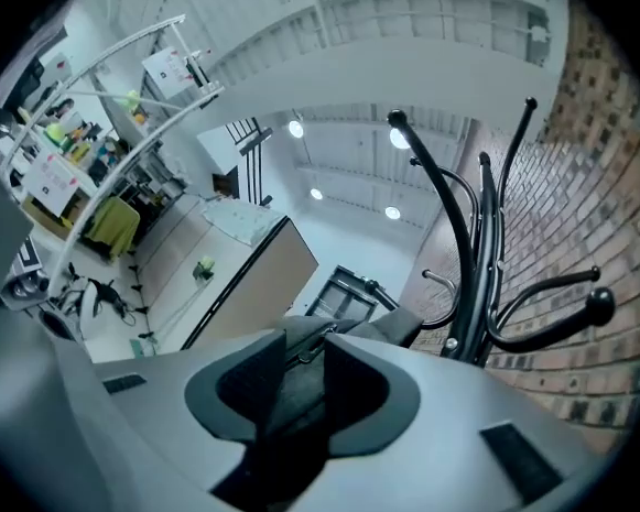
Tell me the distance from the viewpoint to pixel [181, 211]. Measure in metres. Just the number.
2.098
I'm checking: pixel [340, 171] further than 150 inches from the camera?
yes
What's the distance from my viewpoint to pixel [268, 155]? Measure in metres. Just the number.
4.318
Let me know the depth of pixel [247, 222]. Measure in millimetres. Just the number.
1415
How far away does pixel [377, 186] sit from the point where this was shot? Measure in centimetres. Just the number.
479.2
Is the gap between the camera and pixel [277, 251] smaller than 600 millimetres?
no
